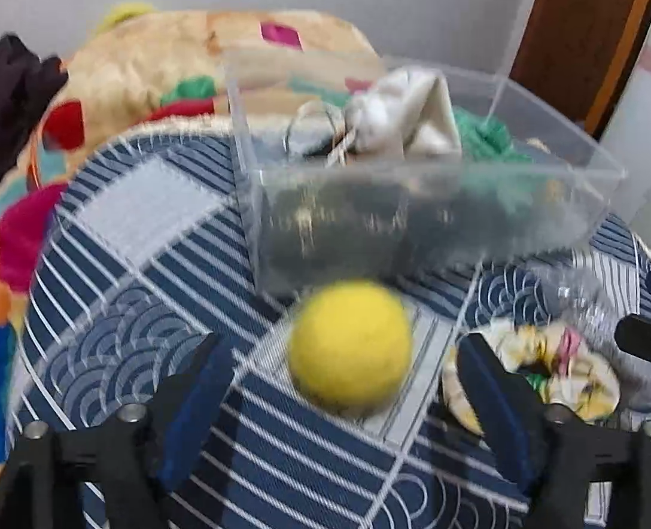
Query: Are the camera and the yellow ball separated by more than 6 cm?
Result: yes
Query: Which has the lower depth value, the spot at column 443, row 321 or the spot at column 447, row 440?
Result: Pretty sure it's the spot at column 447, row 440.
Query: How far is the spot at column 279, row 144 located from the blue-and-white patterned cloth seen at column 320, row 480, in centimeters?
Result: That's roughly 22.9 cm.
Query: Which of the spot at column 632, row 285 and the patchwork blanket seen at column 201, row 48 is the camera farther from?
Result: That would be the patchwork blanket seen at column 201, row 48.
Query: how far away is the spot at column 274, row 261 from the camera in this shot
[centimeters]
Result: The spot at column 274, row 261 sits about 15.6 cm away.
Query: Where along the depth axis is the yellow floral scrunchie, counting from the camera, in centimeters?
Result: Depth: 14.0 cm.
